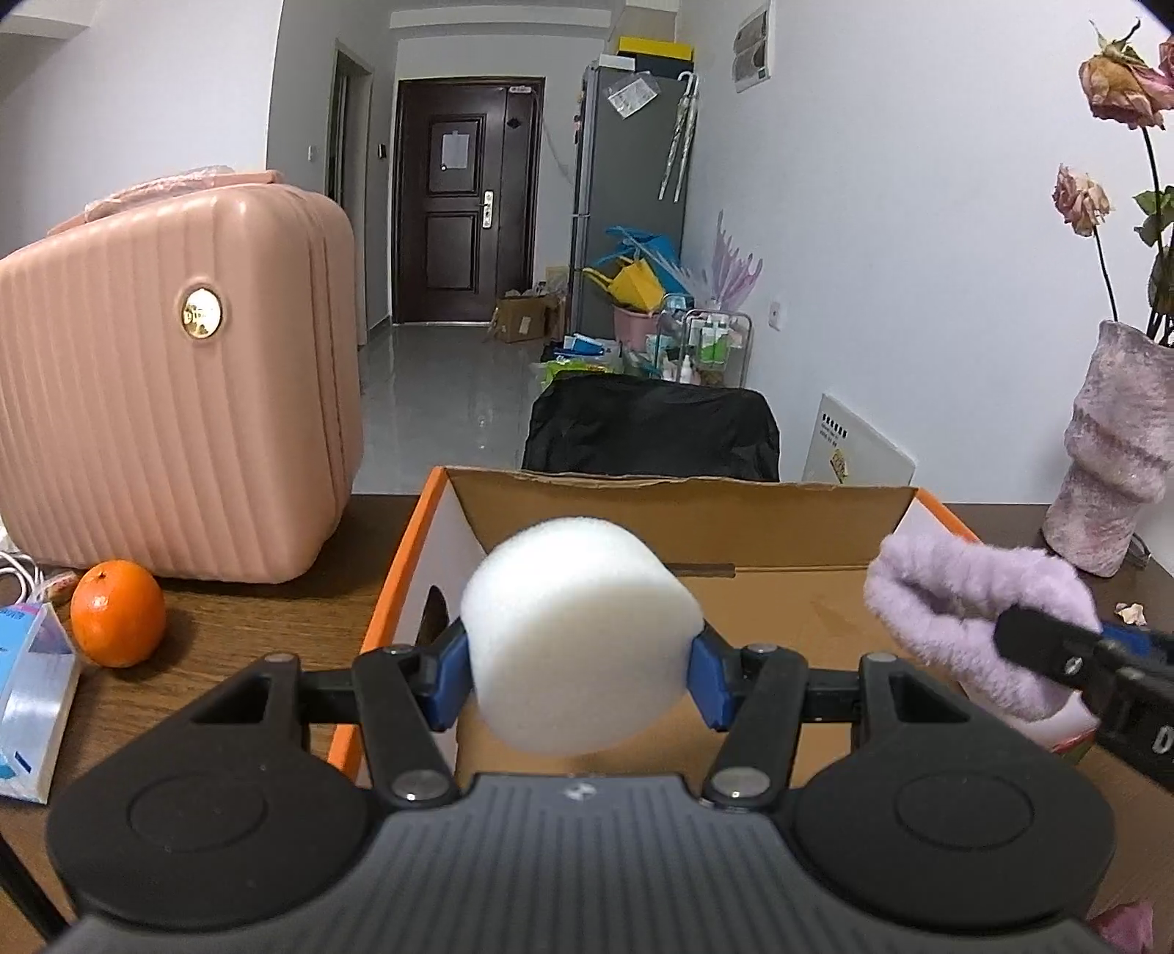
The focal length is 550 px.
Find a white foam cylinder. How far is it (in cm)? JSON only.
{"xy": [580, 632], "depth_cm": 11.4}
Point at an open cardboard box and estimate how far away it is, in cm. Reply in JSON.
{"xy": [683, 507], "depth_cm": 33.3}
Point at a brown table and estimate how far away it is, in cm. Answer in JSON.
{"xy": [243, 639], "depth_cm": 26.2}
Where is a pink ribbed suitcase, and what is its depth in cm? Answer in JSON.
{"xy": [169, 412], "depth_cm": 22.7}
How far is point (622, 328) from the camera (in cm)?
254.2
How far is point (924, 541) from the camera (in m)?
0.179
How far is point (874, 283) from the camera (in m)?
1.082
